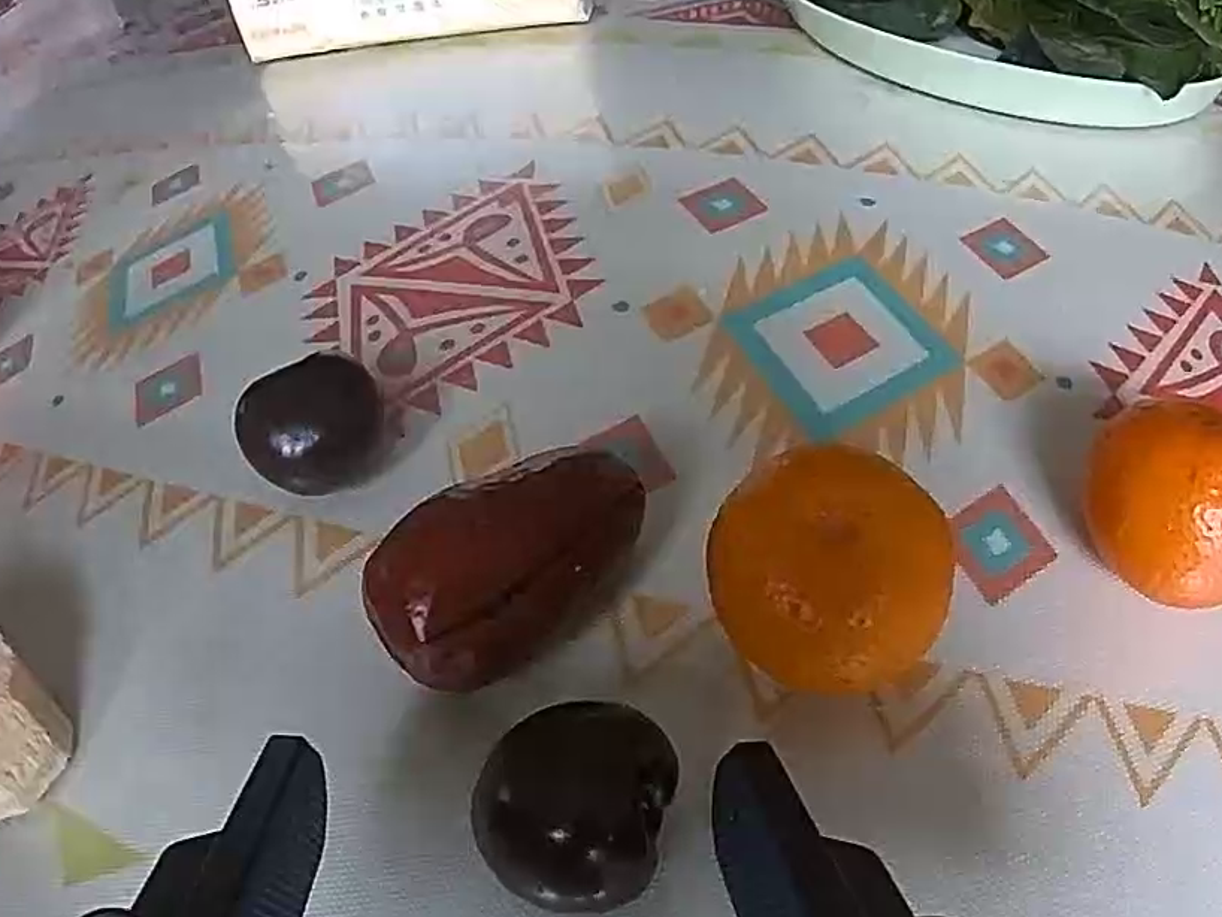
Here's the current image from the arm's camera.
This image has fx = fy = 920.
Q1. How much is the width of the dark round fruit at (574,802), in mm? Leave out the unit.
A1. 25

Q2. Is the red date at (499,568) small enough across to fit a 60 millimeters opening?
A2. Yes

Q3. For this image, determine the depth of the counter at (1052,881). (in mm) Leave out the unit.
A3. 106

